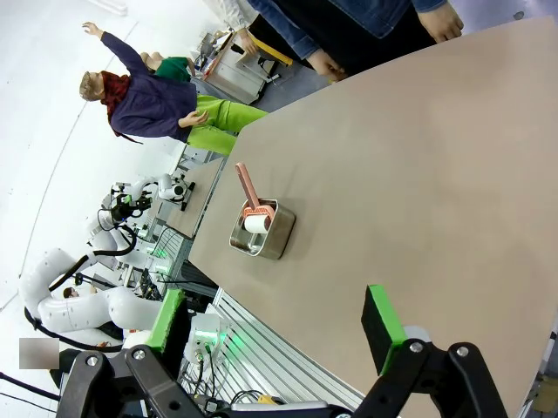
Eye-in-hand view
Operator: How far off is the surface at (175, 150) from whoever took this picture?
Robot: Somewhere near 452.6 cm.
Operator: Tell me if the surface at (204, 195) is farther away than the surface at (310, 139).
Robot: yep
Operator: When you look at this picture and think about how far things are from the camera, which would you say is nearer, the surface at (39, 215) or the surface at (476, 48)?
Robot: Looks like the surface at (476, 48).
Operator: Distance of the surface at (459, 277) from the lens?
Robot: Close to 32.5 cm.
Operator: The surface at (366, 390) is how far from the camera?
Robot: I'd say 36.4 cm.
